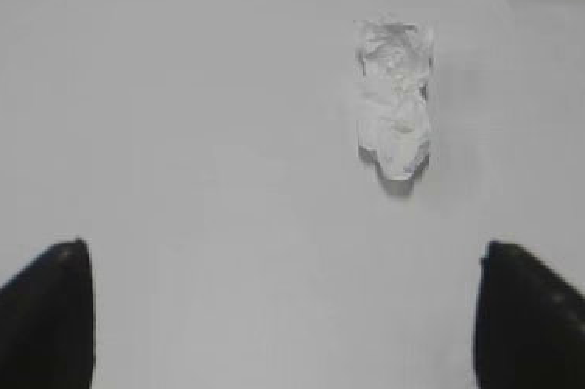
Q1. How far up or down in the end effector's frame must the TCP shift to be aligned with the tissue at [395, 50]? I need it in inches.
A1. Down 2.1 inches.

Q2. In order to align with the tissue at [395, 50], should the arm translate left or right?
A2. Right.

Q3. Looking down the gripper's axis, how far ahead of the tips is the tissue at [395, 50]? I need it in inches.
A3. Around 11.7 inches.

